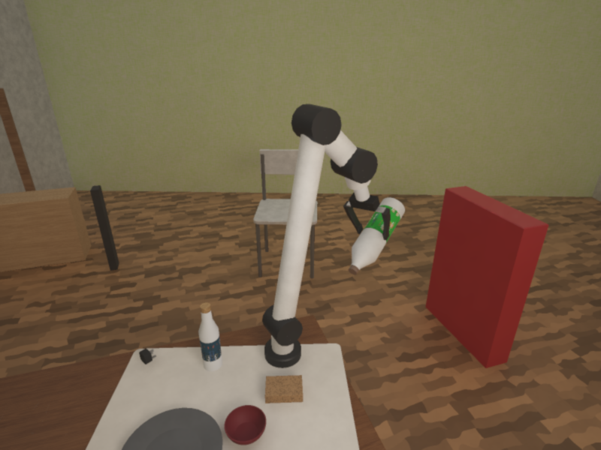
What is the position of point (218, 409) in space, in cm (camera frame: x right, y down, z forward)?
(-23.1, 52.1, 106.6)

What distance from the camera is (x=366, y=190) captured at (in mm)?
1131

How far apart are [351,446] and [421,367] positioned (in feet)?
3.822

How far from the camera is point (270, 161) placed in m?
2.812

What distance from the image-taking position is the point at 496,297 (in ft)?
6.047

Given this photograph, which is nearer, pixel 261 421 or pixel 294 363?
pixel 261 421

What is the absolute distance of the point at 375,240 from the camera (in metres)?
1.225

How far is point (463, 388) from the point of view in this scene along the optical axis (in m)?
1.875

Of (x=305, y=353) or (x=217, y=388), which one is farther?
(x=305, y=353)

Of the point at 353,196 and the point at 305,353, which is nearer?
the point at 353,196

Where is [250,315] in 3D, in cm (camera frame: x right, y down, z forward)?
(-31.5, 57.1, 238.9)

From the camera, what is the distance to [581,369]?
6.502 feet

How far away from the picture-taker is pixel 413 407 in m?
1.774

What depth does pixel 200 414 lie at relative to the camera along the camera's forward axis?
103.6cm

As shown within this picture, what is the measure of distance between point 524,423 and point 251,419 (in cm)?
137.0

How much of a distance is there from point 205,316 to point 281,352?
0.896 feet

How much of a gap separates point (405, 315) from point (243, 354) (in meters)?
1.416
